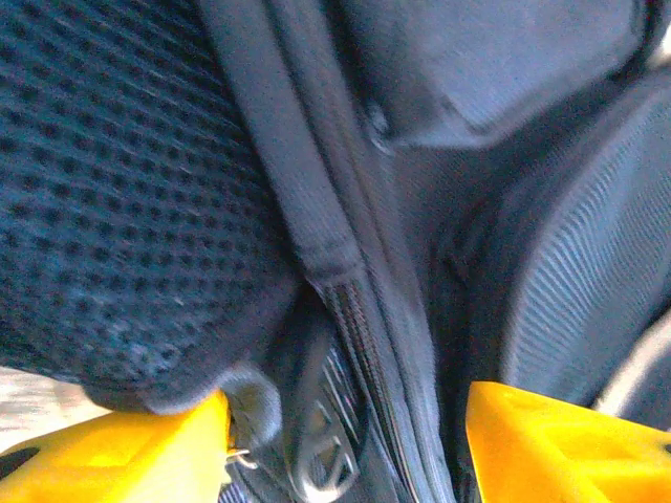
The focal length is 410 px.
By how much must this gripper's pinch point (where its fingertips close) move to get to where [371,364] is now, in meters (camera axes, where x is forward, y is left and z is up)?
(0.011, -0.008, 0.006)

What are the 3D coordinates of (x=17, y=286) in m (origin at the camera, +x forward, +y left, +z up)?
(0.063, 0.049, -0.005)

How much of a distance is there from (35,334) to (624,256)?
8.05 inches

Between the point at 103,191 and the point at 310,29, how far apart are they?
0.05m

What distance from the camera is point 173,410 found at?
0.07 metres

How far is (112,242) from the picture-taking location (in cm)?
7.0

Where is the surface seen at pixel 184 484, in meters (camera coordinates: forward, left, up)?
(0.069, 0.025, -0.039)

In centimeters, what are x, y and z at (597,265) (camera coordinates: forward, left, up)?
(16.2, -10.5, -0.6)

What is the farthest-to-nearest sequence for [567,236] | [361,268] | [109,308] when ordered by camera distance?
[567,236] > [361,268] > [109,308]

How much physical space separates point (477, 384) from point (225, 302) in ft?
0.18

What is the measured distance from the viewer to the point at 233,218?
8.7cm

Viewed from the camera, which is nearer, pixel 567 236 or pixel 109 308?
pixel 109 308

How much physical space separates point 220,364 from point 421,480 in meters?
0.08

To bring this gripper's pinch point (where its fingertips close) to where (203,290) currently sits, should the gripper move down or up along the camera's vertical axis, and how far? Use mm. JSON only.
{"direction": "up", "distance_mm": 27}

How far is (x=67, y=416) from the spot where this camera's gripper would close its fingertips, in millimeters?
67

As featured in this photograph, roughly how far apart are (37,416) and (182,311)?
0.172ft

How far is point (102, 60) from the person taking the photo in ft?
0.24

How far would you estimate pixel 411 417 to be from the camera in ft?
0.37

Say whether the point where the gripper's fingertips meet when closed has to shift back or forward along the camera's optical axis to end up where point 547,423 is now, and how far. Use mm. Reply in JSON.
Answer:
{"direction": "back", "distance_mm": 23}

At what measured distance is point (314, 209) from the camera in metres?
0.09

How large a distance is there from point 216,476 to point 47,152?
0.07 m

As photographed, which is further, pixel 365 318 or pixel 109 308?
pixel 365 318

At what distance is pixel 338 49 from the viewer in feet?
0.27

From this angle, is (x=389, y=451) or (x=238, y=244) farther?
(x=389, y=451)

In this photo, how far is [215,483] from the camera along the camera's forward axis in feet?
0.28

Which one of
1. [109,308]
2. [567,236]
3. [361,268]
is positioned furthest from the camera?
[567,236]

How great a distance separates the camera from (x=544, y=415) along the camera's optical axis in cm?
7.2
